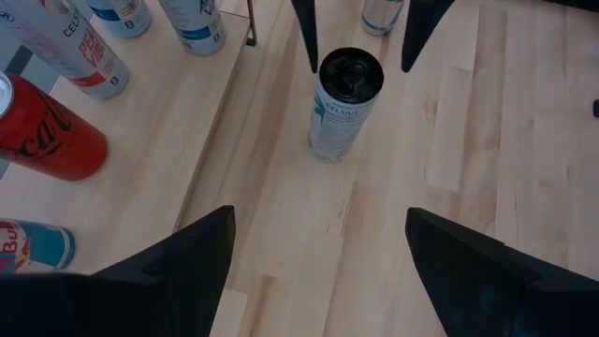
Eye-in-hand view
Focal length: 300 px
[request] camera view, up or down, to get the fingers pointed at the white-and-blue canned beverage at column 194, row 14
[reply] up
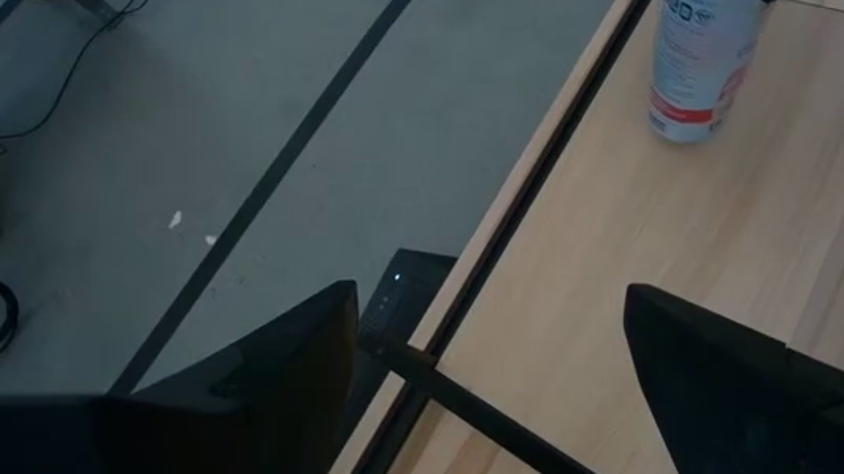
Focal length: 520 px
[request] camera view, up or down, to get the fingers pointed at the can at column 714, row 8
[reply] up
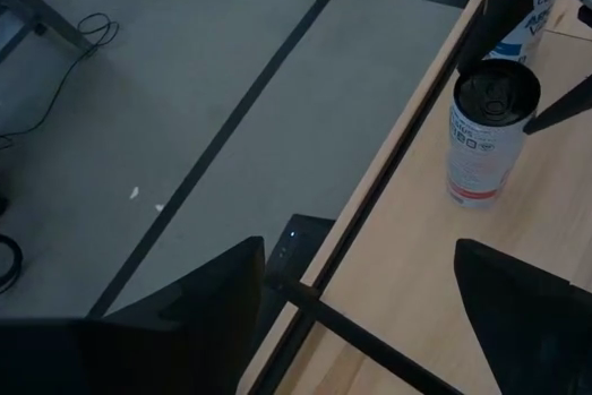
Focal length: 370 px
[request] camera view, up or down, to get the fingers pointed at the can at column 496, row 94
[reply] up
